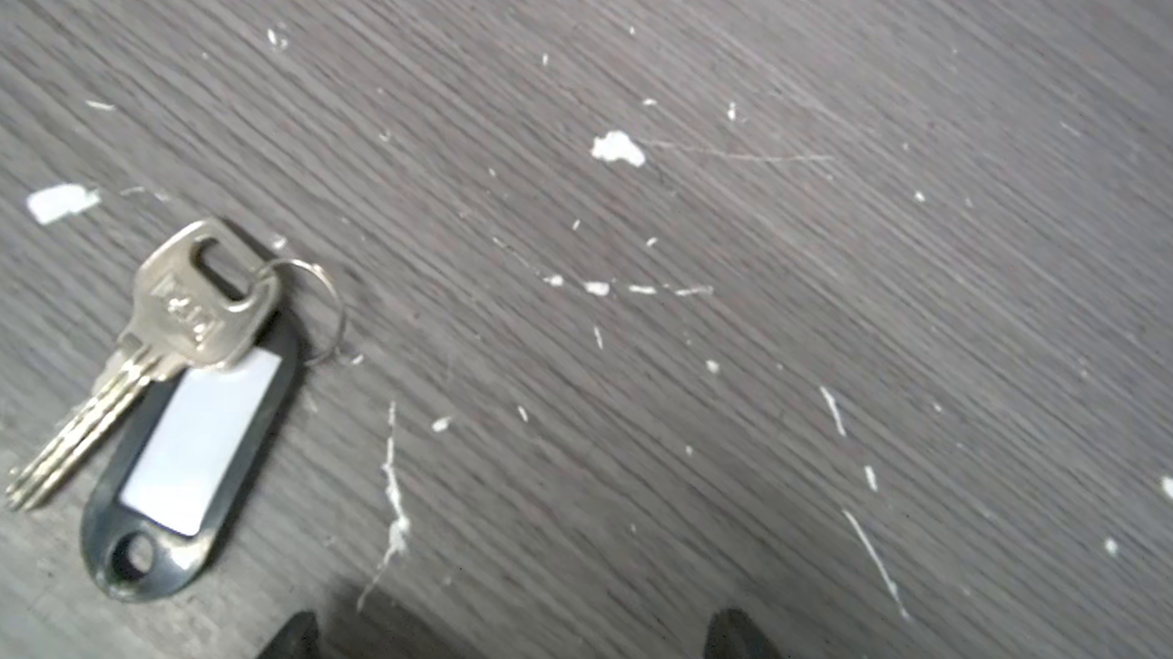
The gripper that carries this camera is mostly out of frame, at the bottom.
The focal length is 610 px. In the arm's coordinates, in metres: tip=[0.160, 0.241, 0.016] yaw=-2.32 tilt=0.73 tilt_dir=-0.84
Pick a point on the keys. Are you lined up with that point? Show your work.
Keys: at (190, 403)
Where the gripper would land if lowered vertically: (528, 627)
Gap right in the picture: about -0.057 m
Gap up in the picture: about 0.034 m
Picture right, in the arm's axes = (cos(yaw), sin(yaw)) = (cos(-2.32), sin(-2.32)) = (-0.681, -0.732)
Picture up, in the arm's axes = (-sin(yaw), cos(yaw)) = (0.732, -0.681)
Move = gap right * picture right + gap up * picture up = -0.057 * (-0.681, -0.732) + 0.034 * (0.732, -0.681) = (0.064, 0.019) m
Goal = tip + move = (0.160, 0.241) + (0.064, 0.019) = (0.224, 0.260) m
Length of the move = sqrt(0.064^2 + 0.019^2) = 0.067 m
Lined up (within 0.02 m)? 0.067 >= 0.02, so no
